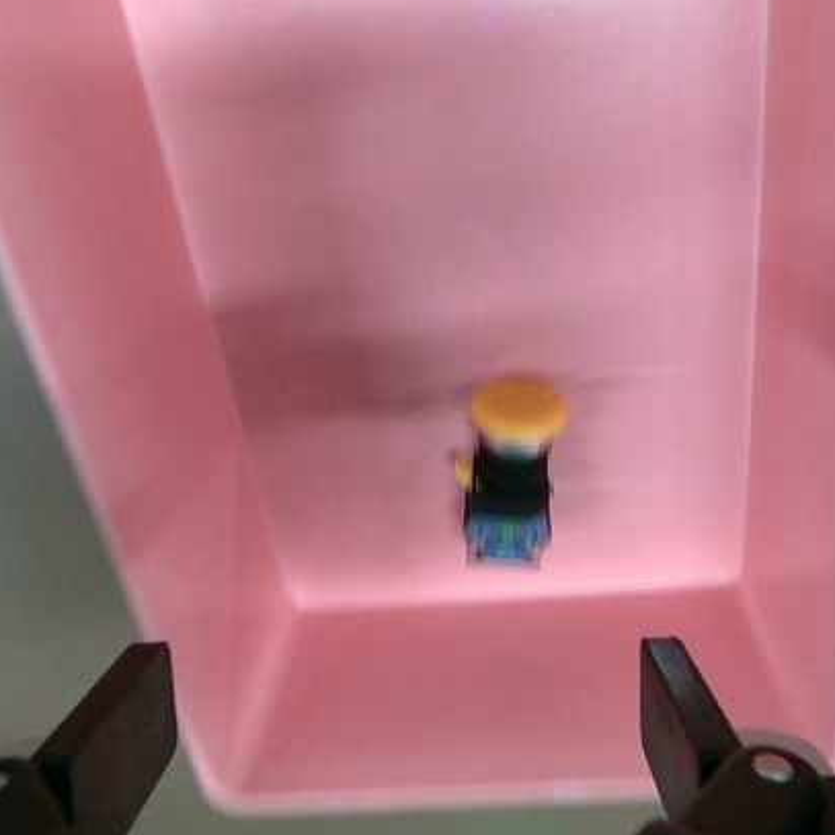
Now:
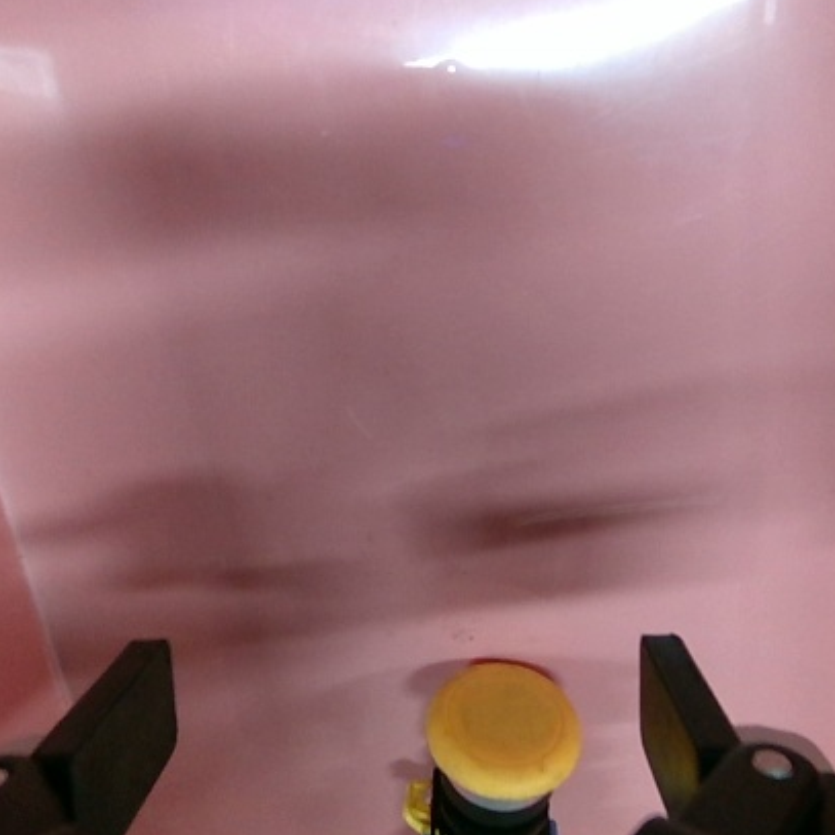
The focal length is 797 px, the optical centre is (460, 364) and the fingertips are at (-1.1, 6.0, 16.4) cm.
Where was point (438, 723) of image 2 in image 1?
[478, 404]
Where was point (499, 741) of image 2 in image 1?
[516, 411]
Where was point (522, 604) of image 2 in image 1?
[531, 336]
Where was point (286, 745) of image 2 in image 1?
[379, 442]
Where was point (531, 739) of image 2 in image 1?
[536, 410]
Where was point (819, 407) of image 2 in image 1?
[723, 195]
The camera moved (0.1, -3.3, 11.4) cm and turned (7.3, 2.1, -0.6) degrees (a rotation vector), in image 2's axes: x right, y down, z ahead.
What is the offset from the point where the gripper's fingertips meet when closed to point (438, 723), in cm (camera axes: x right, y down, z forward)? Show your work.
Match in image 1: (478, 404)
Lens distortion: small
Corrected for the turn = (478, 404) rotated by (-7.3, -2.1, 0.6) degrees = (448, 507)
Parallax in y = 507 - 723 = -216 px
Pixels from centre = 507 - 364 = 143 px
Depth = (focal length * move down - pixels from centre * move ahead) / parallax = (797 * (-3.3) - 143 * 11.4) / (-216) = (-2630.1 - 1630.2) / (-216) = -4260.3 / (-216) = 19.7 cm
Right of the camera = (x - centre x) * depth / focal length = (438 - 460) * 19.7 / 797 = -0.5 cm
Down from the camera = (y - centre y) * depth / focal length = (723 - 364) * 19.7 / 797 = 8.9 cm
From the fingertips = (right, down, depth) - fingertips = (-0.5, 8.9, 19.7) - (-1.1, 6.0, 16.4) = (0.6, 2.9, 3.3) cm
Between the fingers? no
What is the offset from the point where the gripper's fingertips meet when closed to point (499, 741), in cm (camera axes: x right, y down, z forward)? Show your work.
Match in image 1: (516, 411)
Lens distortion: small
Corrected for the turn = (516, 411) rotated by (-7.3, -2.1, 0.6) degrees = (486, 514)
Parallax in y = 514 - 741 = -227 px
Pixels from centre = 514 - 364 = 150 px
Depth = (focal length * move down - pixels from centre * move ahead) / parallax = (797 * (-3.3) - 150 * 11.4) / (-227) = (-2630.1 - 1710) / (-227) = -4340.1 / (-227) = 19.1 cm
Right of the camera = (x - centre x) * depth / focal length = (499 - 460) * 19.1 / 797 = 0.9 cm
Down from the camera = (y - centre y) * depth / focal length = (741 - 364) * 19.1 / 797 = 9.0 cm
From the fingertips = (right, down, depth) - fingertips = (0.9, 9.0, 19.1) - (-1.1, 6.0, 16.4) = (2.0, 3.0, 2.7) cm
Between the fingers? no
